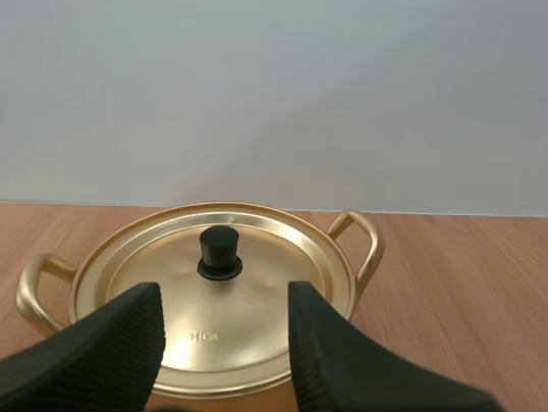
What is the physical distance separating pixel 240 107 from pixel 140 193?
152mm

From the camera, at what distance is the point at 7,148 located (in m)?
0.41

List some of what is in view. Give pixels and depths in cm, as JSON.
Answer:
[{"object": "small black knob", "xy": [219, 252], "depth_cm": 22.6}]

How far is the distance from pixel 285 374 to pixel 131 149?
30.9cm

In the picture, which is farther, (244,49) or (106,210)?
(106,210)

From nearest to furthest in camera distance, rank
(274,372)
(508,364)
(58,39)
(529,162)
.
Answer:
1. (274,372)
2. (508,364)
3. (58,39)
4. (529,162)

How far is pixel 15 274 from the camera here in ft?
1.12

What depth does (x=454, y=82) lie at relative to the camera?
384 millimetres

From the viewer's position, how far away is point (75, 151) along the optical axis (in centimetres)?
41.5

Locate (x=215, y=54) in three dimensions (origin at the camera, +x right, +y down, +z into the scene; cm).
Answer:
(-5.5, -14.2, 36.6)

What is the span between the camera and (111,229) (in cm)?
40.5

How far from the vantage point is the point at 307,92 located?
15.21 inches

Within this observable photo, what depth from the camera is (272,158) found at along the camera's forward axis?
1.386 ft

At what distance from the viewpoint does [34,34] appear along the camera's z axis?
353mm

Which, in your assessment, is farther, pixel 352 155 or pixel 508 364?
pixel 352 155

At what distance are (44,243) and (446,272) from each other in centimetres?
38.4

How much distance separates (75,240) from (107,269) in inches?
6.59

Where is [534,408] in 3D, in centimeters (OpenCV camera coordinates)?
(16.4, 12.7, 25.2)
